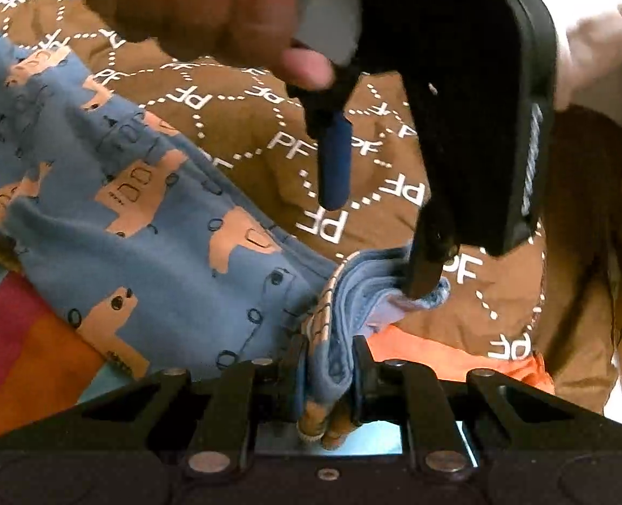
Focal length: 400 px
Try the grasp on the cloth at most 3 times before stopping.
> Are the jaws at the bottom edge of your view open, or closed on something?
They are closed on a folded piece of cloth.
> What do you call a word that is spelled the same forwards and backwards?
It is called a palindrome.
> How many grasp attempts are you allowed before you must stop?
You are allowed at most 3 attempts.
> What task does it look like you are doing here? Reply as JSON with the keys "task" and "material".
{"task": "handling or folding cloth", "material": "fabric"}
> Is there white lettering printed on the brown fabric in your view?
Yes, the brown fabric has white letters printed on it.
> Quick sanity check: the blue pants seen at x=119, y=222 more than 40 centimeters out from the camera? Write 1 for yes and 0 for no.
0
